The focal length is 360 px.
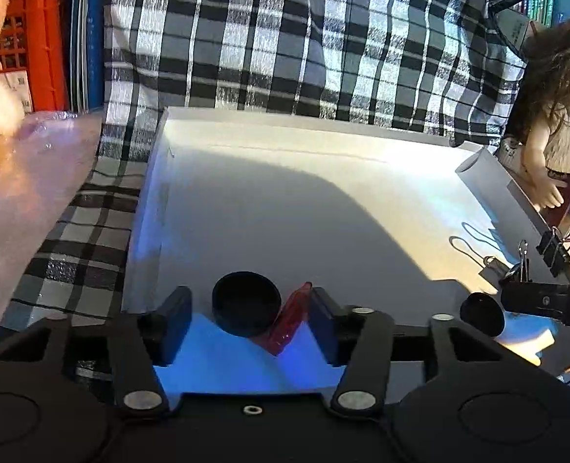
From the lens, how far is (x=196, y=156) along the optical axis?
257mm

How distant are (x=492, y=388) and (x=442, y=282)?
7.01 inches

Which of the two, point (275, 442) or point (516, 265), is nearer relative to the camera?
point (275, 442)

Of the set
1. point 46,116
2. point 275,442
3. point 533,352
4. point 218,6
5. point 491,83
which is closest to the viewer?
point 275,442

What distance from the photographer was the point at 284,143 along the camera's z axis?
0.918 feet

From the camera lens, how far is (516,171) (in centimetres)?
33.7

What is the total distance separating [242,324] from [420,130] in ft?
0.846

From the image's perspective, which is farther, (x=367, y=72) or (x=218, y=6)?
(x=367, y=72)

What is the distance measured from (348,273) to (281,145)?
120 mm

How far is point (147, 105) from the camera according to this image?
9.97 inches

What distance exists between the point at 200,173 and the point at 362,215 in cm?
11.7

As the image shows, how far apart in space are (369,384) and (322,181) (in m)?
0.215

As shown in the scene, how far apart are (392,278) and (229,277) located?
0.102m

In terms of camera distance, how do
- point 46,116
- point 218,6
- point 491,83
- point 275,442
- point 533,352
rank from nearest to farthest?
point 275,442 < point 533,352 < point 218,6 < point 46,116 < point 491,83

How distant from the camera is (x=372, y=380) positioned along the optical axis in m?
0.069

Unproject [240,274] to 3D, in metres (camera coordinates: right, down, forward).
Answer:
(-0.023, 0.022, 0.188)

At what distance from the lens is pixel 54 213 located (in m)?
0.203

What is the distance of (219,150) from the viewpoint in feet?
0.869

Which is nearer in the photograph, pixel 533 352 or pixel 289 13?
pixel 533 352

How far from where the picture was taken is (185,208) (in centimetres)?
22.4

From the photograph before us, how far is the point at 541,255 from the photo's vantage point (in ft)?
0.811

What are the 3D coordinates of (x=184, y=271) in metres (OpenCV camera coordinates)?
(-0.054, 0.022, 0.191)

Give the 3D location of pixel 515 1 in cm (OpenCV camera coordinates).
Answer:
(22.1, -20.4, 23.7)
